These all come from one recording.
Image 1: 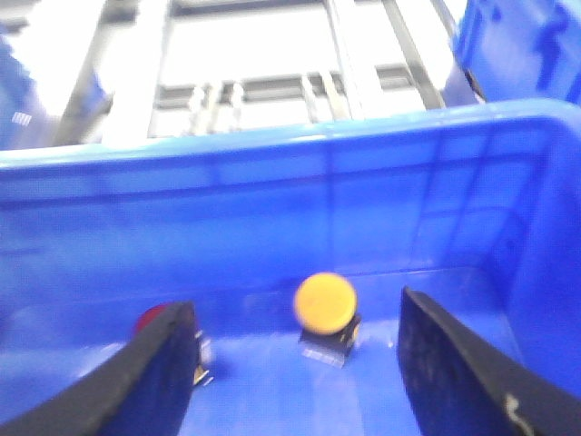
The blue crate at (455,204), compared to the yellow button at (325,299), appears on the right side in the image.
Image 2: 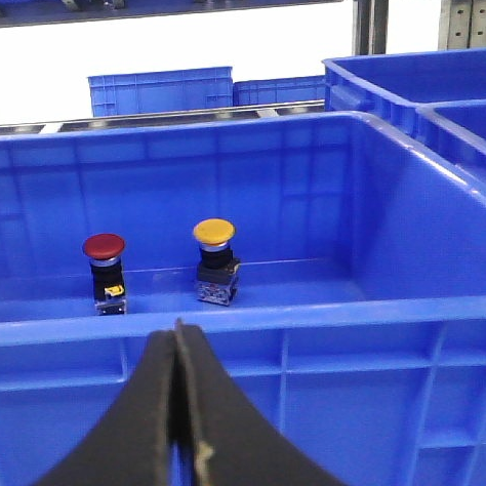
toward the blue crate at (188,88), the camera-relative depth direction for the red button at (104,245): farther
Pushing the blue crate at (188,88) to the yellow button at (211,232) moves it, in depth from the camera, closer
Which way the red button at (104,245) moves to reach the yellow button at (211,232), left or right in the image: right.
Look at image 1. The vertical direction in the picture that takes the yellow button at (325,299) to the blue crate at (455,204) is up.
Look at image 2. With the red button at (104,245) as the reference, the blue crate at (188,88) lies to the right in the picture.
